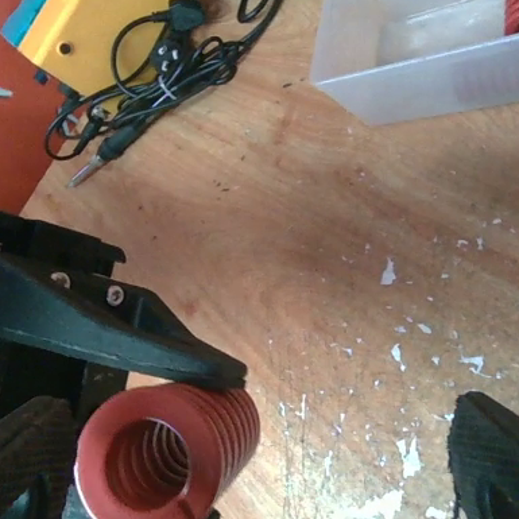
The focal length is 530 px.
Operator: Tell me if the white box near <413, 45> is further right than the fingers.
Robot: Yes
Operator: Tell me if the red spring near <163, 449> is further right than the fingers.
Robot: No
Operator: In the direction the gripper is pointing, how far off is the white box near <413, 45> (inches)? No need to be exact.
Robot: 14 in
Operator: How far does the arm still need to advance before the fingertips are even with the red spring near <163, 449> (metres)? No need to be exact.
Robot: 0.01 m
